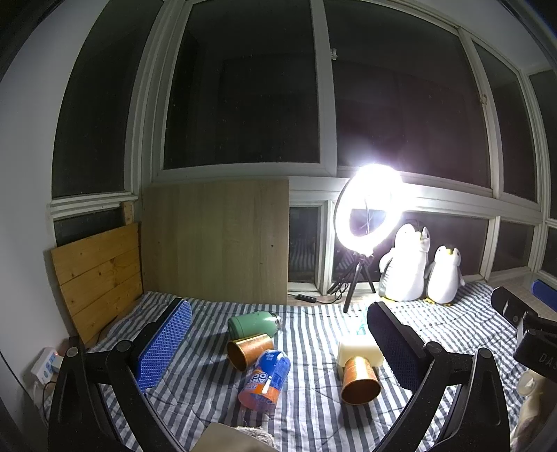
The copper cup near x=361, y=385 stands 6.7 cm high.
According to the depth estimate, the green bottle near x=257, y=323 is 48.4 cm from the camera.
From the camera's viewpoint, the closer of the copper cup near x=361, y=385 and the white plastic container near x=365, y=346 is the copper cup.
